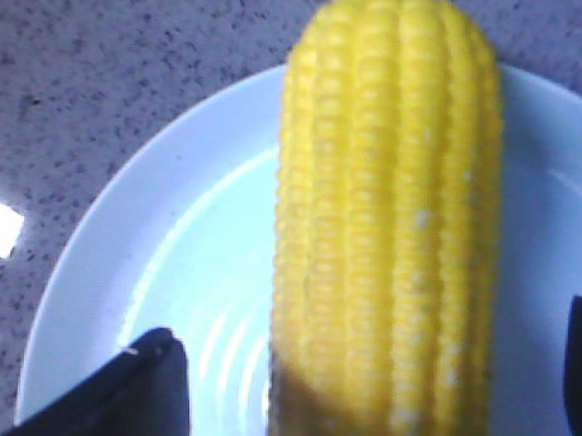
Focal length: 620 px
Question: In order to align with the plate seen at (170, 249), should the arm translate left or right?
Answer: left

Question: Tell me the along-axis distance from the gripper's tips to the corn seen at (390, 141).
Answer: 1.8 centimeters

Question: the depth at the plate seen at (170, 249)?
Answer: 18.2 centimeters

Question: Gripper vs the corn seen at (390, 141) in the camera picture: move up or move down to point straight at it?
Answer: up

